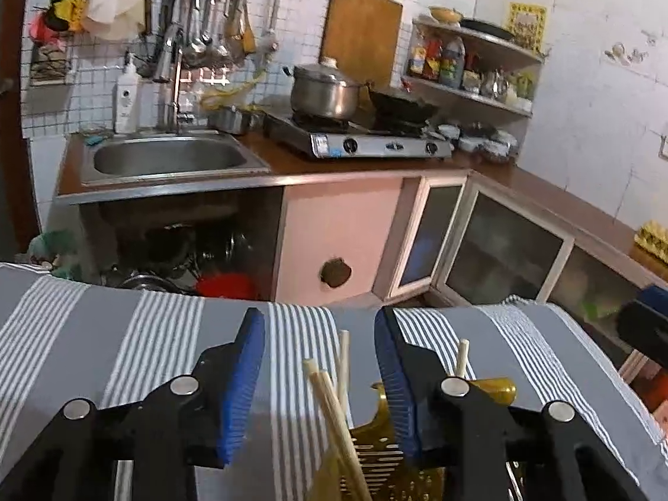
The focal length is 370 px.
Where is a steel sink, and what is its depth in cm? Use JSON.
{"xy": [166, 160], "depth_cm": 100.1}
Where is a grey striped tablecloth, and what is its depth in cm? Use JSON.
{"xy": [21, 355], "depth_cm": 29.7}
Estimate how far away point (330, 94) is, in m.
1.154
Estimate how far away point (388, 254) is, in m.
1.518
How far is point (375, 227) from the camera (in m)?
1.401
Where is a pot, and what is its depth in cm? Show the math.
Pixel: (324, 95)
Endpoints: (293, 83), (359, 93)
Size in the image = sqrt((359 - 293)^2 + (93 - 83)^2) = 67 px
Physical size: about 22.7 cm
Depth = focal length * physical size / size in the image = 370 * 22.7 / 67 = 125.4 cm
